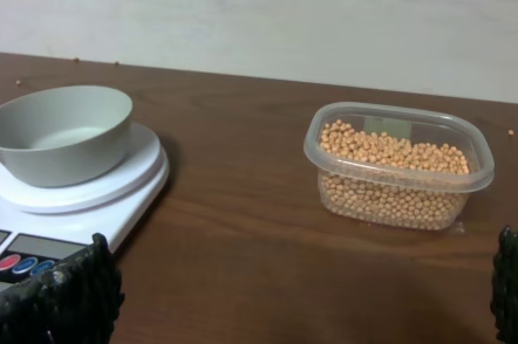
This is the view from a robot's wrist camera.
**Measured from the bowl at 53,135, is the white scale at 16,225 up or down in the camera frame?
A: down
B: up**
A

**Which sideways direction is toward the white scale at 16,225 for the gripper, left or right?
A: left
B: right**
A

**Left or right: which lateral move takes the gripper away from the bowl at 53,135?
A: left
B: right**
B

